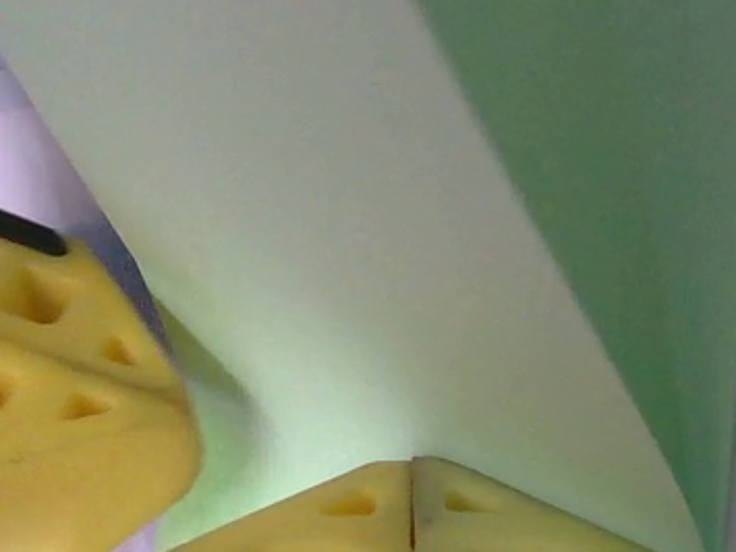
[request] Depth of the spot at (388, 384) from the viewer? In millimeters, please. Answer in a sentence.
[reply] The spot at (388, 384) sits 100 mm from the camera.
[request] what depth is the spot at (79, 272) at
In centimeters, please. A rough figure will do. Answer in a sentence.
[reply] The spot at (79, 272) sits 13 cm from the camera.
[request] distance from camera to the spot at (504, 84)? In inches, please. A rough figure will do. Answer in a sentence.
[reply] From the viewpoint of this photo, the spot at (504, 84) is 3 in away.
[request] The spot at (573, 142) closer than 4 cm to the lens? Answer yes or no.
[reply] No.
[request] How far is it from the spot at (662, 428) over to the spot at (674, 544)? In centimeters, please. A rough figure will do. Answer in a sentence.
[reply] The segment joining the spot at (662, 428) and the spot at (674, 544) has a length of 1 cm.
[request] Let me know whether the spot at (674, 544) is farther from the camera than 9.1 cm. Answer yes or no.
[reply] No.
